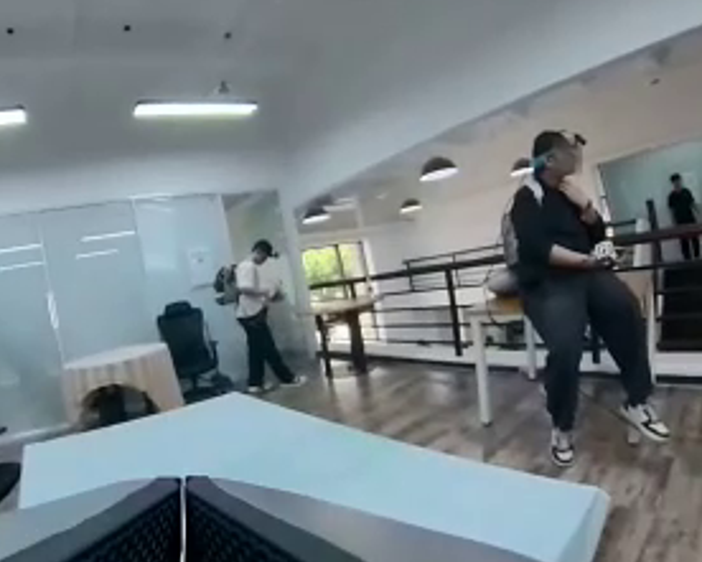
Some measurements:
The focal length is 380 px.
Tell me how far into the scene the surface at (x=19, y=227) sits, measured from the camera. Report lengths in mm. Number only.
2568

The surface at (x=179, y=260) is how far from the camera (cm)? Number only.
370.8

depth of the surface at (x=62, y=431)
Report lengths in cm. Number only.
263.4

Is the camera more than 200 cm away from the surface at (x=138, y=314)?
Yes

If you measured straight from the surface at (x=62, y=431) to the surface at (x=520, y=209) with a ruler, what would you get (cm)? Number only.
387.2

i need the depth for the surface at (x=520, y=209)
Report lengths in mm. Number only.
2148

